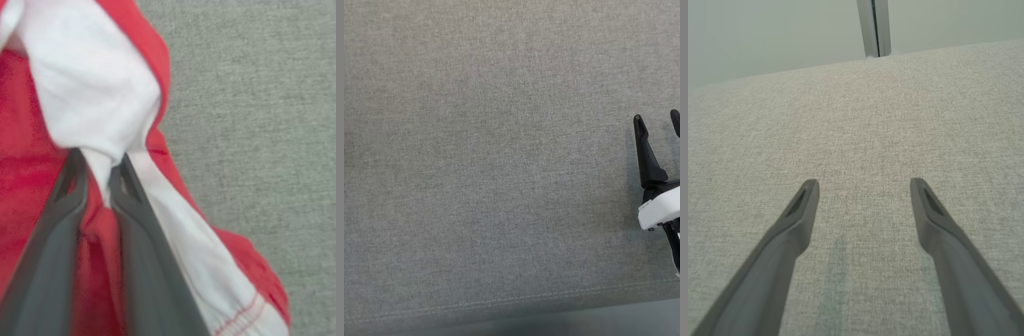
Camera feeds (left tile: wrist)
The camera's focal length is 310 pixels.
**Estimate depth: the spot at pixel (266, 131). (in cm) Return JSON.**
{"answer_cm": 13.6}

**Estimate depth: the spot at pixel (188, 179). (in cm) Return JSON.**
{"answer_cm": 12.4}

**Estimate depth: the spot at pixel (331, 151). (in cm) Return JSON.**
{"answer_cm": 14.1}

